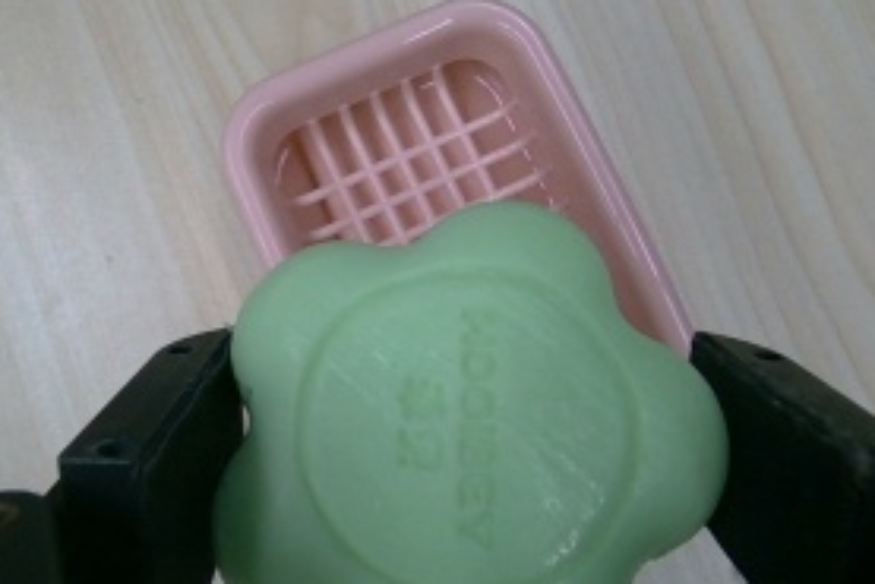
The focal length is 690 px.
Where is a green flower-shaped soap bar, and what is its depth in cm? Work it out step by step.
Location: (481, 459)
Opposite edges: (251, 426), (722, 476)
Apparent size = √((722 - 251)² + (476 - 426)²) = 474 px
Real size ≈ 5.2 cm
Distance = focal length × real size / apparent size = 690 × 5.2 / 474 = 7.6 cm
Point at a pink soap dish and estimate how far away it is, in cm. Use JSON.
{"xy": [424, 124], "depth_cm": 17.7}
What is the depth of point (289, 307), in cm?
7.6
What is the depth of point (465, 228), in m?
0.076
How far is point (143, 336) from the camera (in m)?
0.191
